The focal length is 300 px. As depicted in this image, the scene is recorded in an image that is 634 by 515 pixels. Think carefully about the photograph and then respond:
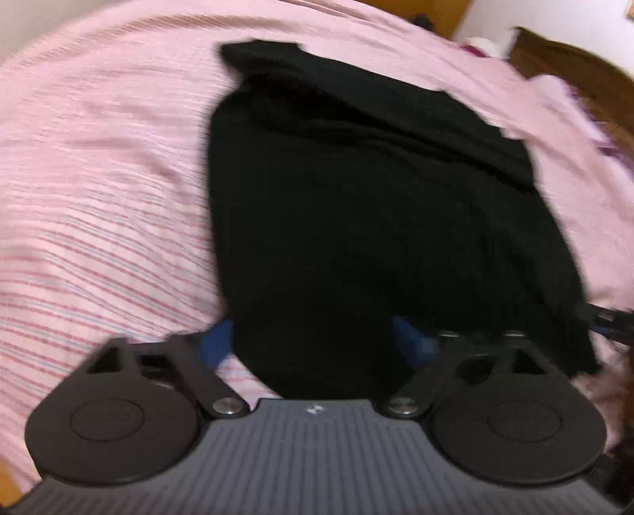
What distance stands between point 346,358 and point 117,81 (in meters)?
0.316

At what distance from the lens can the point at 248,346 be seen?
5.25 inches

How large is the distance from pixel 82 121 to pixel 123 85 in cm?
6.4

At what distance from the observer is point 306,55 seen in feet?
1.150

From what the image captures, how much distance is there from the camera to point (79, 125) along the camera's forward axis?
0.170 metres

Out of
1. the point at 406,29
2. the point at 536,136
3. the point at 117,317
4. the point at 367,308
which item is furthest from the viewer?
the point at 406,29

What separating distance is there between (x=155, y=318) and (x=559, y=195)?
0.546m

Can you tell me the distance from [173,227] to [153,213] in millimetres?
15

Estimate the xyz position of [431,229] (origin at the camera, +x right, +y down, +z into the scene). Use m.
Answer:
(0.086, -0.016, 0.211)

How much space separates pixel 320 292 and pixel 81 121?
240mm

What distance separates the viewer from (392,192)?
21.5cm

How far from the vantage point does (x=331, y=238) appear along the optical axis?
17.3cm

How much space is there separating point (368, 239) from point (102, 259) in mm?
155

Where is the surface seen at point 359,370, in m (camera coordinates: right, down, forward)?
(0.022, 0.059, 0.139)

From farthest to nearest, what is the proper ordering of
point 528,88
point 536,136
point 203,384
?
point 528,88 → point 536,136 → point 203,384

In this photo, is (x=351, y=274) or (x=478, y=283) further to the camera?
(x=478, y=283)

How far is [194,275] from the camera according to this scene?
142mm

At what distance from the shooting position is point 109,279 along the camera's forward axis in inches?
4.82

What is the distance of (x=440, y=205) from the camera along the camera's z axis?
22.8cm

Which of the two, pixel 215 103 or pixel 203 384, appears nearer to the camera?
pixel 203 384

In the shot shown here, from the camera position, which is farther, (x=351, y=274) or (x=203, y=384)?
(x=351, y=274)

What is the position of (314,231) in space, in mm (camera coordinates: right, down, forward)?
(-2, -12, 172)

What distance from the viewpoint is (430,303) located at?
0.571ft
